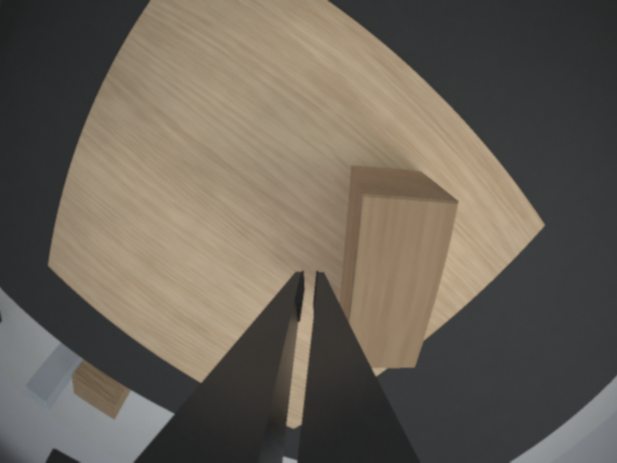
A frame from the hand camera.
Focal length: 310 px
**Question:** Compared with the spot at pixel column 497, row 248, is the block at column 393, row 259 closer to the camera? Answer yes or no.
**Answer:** Yes

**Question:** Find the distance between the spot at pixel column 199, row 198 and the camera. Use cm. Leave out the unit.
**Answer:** 18.4

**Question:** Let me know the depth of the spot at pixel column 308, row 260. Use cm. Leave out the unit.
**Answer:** 19.6

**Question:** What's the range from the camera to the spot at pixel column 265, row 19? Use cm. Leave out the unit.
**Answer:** 14.0

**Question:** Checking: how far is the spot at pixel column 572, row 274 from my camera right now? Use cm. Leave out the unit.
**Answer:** 19.0

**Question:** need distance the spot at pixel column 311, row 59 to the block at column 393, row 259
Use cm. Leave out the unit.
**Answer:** 11.3

